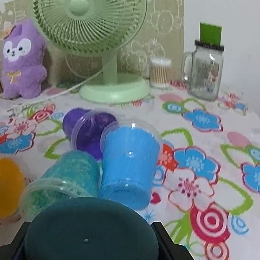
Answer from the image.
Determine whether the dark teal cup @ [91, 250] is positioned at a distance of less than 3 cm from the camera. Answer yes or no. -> No.
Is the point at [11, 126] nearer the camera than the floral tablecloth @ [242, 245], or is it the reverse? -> The floral tablecloth @ [242, 245].
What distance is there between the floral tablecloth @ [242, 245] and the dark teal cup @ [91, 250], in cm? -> 19.1 cm.
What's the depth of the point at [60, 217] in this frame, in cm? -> 8.9 cm.
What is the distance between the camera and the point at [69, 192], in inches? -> 5.9 in.
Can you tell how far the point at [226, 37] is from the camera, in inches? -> 21.0 in.
